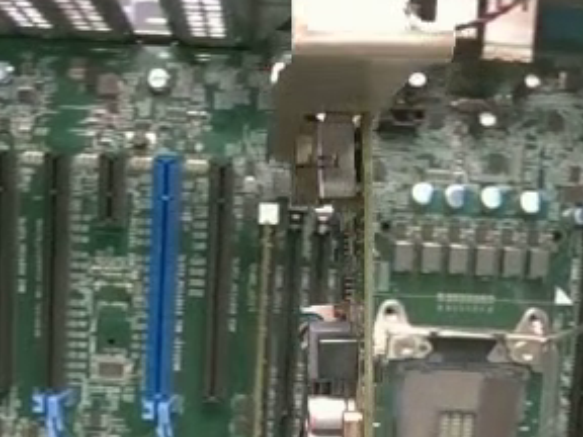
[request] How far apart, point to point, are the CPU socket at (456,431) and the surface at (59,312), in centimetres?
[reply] roughly 16.0 cm
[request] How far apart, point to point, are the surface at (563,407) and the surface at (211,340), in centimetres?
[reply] roughly 14.1 cm
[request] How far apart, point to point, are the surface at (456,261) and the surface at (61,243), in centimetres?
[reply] roughly 15.0 cm
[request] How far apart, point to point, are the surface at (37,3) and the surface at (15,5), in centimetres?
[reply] roughly 0.9 cm
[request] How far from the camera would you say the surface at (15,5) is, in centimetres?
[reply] The depth is 26.9 cm.
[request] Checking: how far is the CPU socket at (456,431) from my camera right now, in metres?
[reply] Approximately 0.304 m.
